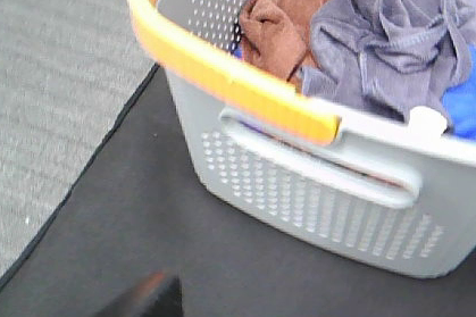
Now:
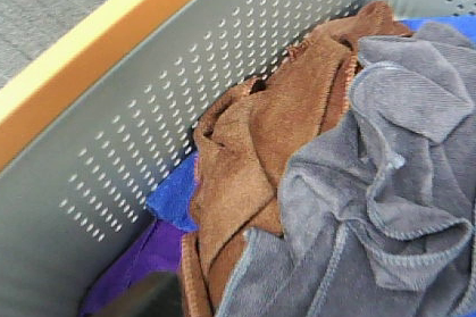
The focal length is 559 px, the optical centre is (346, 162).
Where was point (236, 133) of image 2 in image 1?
[270, 9]
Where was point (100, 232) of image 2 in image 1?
hidden
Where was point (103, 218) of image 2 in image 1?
hidden
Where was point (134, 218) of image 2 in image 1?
hidden
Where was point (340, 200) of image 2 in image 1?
[354, 37]
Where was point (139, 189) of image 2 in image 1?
hidden
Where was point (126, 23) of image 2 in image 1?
out of view
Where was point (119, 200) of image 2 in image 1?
hidden
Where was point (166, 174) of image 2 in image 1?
hidden
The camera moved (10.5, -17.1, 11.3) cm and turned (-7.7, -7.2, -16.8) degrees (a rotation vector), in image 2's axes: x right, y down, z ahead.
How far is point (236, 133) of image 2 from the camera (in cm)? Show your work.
Same point in image 1: (270, 9)
Lens distortion: small
Without the rotation = (270, 9) rotated by (7.7, 7.2, 16.8) degrees = (399, -80)
Shift in y = -80 - 133 = -213 px
Pixels from centre = -80 - 162 = -242 px
Depth = (focal length · move down - pixels from centre · move ahead) / shift = (559 · (-17.1) - (-242) · 11.3) / (-213) = (-9558.9 - (-2734.6)) / (-213) = -6824.3 / (-213) = 32.0 cm
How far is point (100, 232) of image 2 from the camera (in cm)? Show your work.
Same point in image 1: hidden, so can't triangulate
Depth ≈ 31.8 cm
